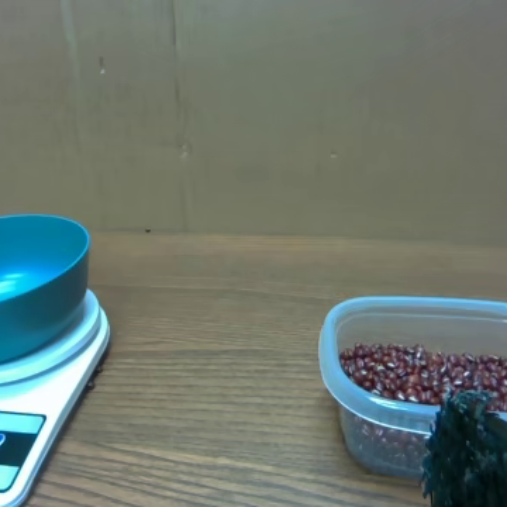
Does the white scale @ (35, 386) lie on the left-hand or right-hand side of the gripper? My answer: left.
